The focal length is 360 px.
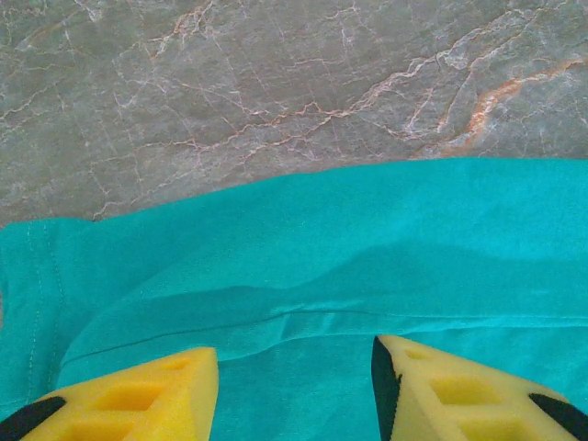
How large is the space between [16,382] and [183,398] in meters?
0.124

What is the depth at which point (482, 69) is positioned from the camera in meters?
0.158

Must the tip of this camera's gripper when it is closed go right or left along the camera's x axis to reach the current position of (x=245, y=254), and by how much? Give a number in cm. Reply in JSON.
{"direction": "left", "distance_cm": 1.9}

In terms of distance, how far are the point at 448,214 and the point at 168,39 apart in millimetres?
142

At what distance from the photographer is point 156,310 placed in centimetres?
14.7

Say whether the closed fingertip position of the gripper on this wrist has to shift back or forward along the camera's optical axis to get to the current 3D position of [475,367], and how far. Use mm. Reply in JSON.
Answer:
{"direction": "back", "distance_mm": 21}

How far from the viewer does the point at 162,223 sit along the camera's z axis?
0.494 feet

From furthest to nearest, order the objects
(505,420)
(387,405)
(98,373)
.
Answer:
(98,373), (387,405), (505,420)

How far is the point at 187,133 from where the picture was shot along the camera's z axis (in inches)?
6.11

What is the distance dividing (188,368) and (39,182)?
0.410 feet

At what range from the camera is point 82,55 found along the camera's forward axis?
156 mm

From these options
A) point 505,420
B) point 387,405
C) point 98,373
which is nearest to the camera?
point 505,420

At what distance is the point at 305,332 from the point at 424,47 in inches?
5.27

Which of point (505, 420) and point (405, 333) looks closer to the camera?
point (505, 420)

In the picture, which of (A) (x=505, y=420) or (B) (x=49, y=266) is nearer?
(A) (x=505, y=420)

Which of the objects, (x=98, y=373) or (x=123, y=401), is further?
(x=98, y=373)

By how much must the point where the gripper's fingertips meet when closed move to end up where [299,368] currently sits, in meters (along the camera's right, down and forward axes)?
(0.003, 0.026, 0.055)

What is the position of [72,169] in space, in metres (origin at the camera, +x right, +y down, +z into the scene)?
(-0.093, -0.022, 0.154)

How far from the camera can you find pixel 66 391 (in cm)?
6.8

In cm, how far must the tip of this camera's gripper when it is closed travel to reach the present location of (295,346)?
5.9

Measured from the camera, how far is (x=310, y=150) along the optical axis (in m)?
0.156

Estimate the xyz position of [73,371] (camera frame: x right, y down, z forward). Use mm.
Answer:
(-86, 60, 142)

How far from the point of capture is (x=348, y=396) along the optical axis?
0.148 m

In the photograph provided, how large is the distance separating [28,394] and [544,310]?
0.216m

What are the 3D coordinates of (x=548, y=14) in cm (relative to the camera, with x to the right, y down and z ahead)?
(11.5, -9.2, 15.9)

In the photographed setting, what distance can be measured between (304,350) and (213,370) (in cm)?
6.6

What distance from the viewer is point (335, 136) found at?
156 mm
